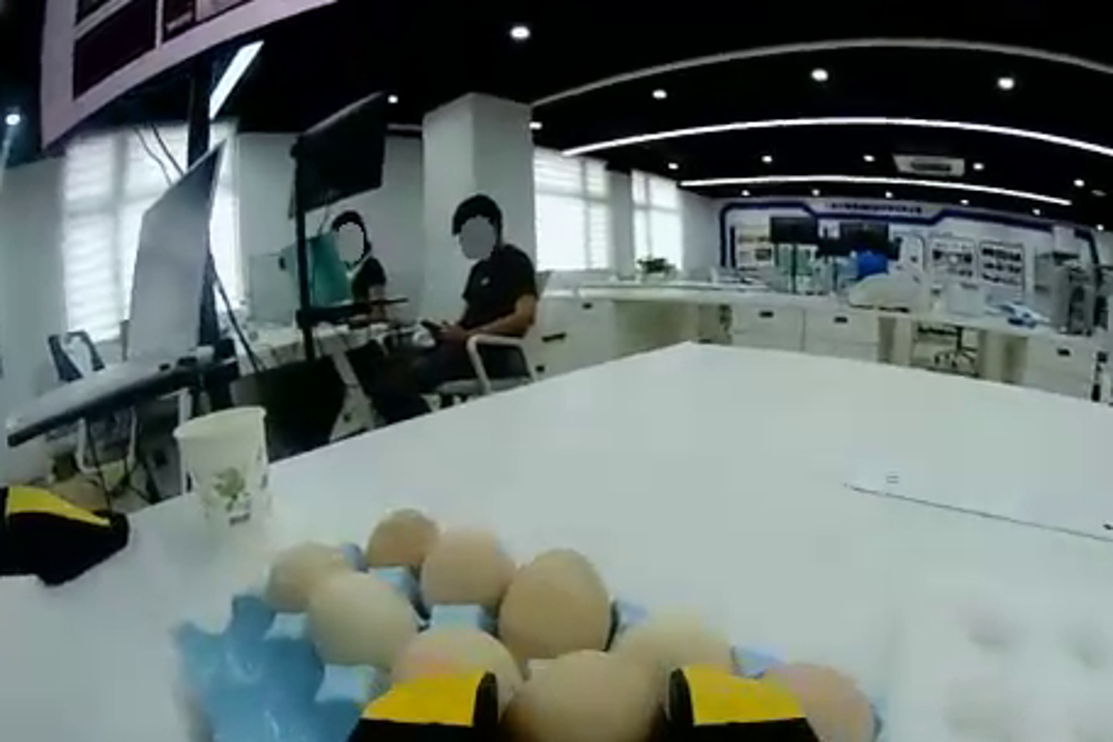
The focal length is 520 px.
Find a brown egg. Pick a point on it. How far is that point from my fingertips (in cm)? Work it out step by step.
Where the fingertips would meet: pixel (625, 644), depth ≈ 12.8 cm
Brown egg: pixel (555, 611), depth ≈ 16.4 cm
Ahead = object depth - fingertip depth = 16.4 - 12.8 = 3.6 cm
Right of the fingertips ≈ -2.0 cm
Down from the fingertips ≈ 0.3 cm
Total distance = √(ahead² + right² + down²) = √(3.6² + (-2.0)² + 0.3²) = 4.1 cm
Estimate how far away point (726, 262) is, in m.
5.95
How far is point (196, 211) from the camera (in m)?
0.43
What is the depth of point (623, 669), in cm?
10.5
